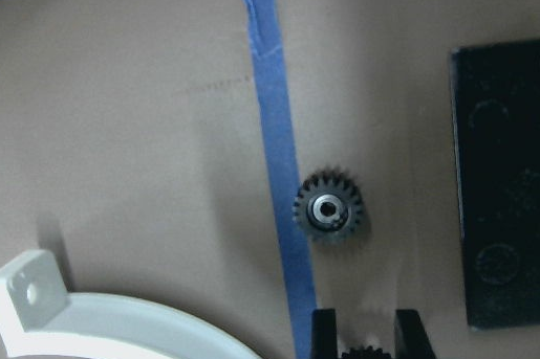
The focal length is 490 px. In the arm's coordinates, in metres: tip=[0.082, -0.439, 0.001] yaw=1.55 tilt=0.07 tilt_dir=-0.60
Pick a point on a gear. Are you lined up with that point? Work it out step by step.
Gear: pixel (327, 203)
Where the gripper would land: (364, 340)
Offset right in the image ≈ -0.011 m
Offset up in the image ≈ 0.046 m
Image right, in the arm's axes = (cos(yaw), sin(yaw)) = (cos(1.55), sin(1.55)) = (0.021, 1.000)
Image up, in the arm's axes = (-sin(yaw), cos(yaw)) = (-1.000, 0.021)
Move = offset right × image right + offset up × image up = -0.011 × (0.021, 1.000) + 0.046 × (-1.000, 0.021) = (-0.046, -0.010) m
New position = tip + move = (0.082, -0.439) + (-0.046, -0.010) = (0.036, -0.449) m
Length of the move = √((-0.046)² + (-0.010)²) = 0.047 m
Lined up (within 0.02 m)? 0.047 ≥ 0.02, so no
